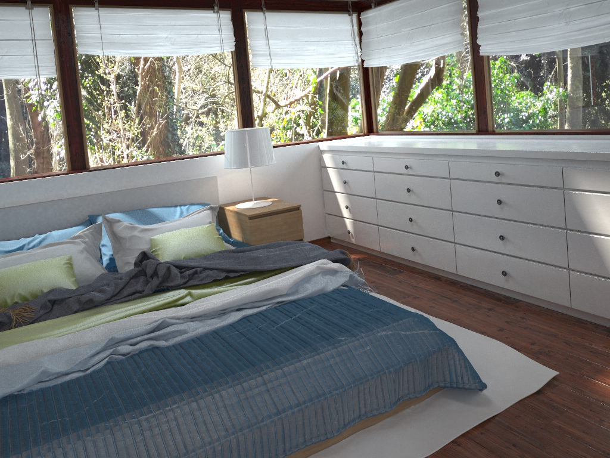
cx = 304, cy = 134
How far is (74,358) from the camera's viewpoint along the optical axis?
195cm

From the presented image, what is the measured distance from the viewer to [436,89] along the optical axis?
4339mm

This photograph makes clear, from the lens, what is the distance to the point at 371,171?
13.4 ft

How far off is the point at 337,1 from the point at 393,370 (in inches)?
144

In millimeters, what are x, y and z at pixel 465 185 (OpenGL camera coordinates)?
(1001, -315, -3242)

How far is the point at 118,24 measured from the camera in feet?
12.7

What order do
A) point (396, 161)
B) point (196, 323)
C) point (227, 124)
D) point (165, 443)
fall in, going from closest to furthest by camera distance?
point (165, 443) → point (196, 323) → point (396, 161) → point (227, 124)

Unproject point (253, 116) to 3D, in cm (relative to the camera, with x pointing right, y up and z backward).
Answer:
(-44, 15, -446)

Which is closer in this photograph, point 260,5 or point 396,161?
point 396,161

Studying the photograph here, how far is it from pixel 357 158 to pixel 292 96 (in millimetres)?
907

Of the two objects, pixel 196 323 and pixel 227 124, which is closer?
pixel 196 323

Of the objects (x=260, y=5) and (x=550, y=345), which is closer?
(x=550, y=345)

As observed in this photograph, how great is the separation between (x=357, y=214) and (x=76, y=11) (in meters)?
2.63

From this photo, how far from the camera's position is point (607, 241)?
2514 mm

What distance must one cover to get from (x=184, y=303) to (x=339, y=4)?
3331 mm

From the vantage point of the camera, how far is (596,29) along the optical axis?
3077 millimetres

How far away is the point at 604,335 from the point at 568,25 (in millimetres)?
1786

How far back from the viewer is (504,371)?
2.23 meters

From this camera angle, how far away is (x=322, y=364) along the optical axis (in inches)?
75.8

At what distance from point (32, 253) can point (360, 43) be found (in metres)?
3.34

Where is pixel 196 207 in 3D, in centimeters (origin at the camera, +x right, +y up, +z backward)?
(-81, -55, -388)

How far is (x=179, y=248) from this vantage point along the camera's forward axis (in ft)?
10.4

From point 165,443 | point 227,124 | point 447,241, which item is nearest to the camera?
point 165,443
